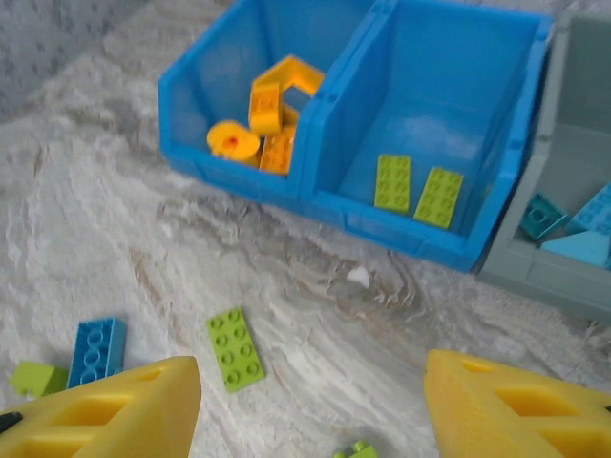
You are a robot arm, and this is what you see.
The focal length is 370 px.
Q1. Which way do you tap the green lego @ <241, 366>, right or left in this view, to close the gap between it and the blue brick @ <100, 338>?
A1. Left

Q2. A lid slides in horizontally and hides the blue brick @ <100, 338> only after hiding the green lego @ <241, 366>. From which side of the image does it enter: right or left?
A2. Right

